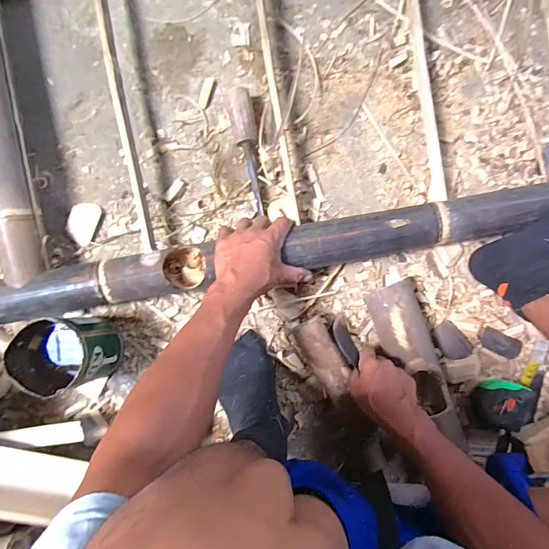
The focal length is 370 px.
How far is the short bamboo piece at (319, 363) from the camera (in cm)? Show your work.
Opposite edges: (304, 320), (341, 397)
Real size ≈ 13.8 cm
Apparent size = √((341 - 304)² + (397 - 320)²) = 85 px
Depth = focal length × real size / apparent size = 370 × 13.8 / 85 = 60.1 cm
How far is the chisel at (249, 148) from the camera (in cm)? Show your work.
Opposite edges: (236, 86), (262, 214)
Real size ≈ 20.7 cm
Apparent size = √((262 - 236)² + (214 - 86)²) = 131 px
Depth = focal length × real size / apparent size = 370 × 20.7 / 131 = 58.5 cm
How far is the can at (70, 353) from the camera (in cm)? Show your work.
Opposite edges: (5, 373), (118, 332)
Real size ≈ 17.7 cm
Apparent size = √((118 - 5)² + (373 - 332)²) = 120 px
Depth = focal length × real size / apparent size = 370 × 17.7 / 120 = 54.6 cm
